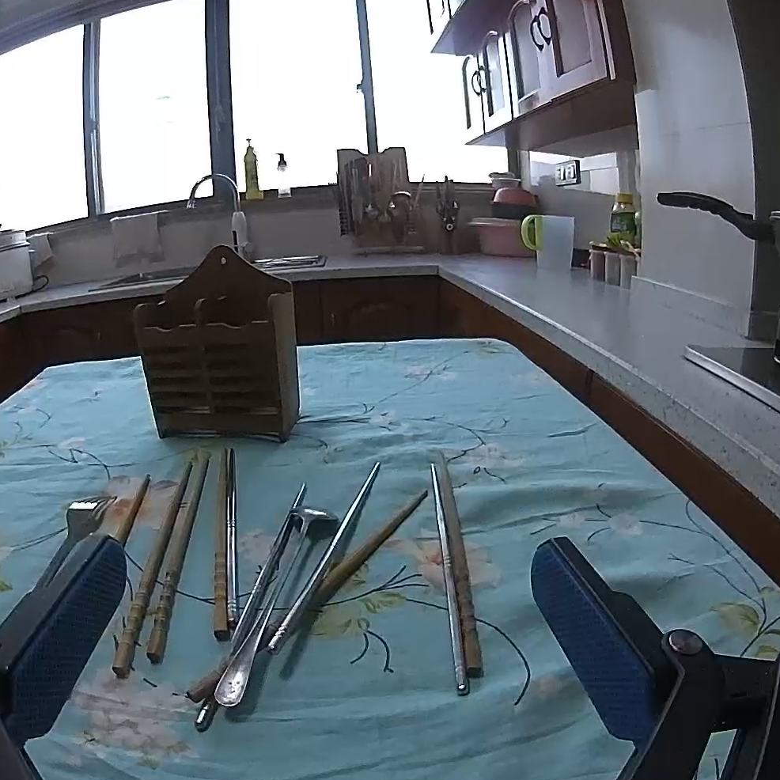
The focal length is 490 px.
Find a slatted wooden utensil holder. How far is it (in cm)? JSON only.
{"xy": [217, 342], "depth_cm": 44.1}
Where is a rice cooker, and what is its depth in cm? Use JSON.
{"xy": [1, 270], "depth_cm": 163.3}
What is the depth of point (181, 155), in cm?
195.1
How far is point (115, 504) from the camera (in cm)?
36.6
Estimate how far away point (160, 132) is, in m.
1.912
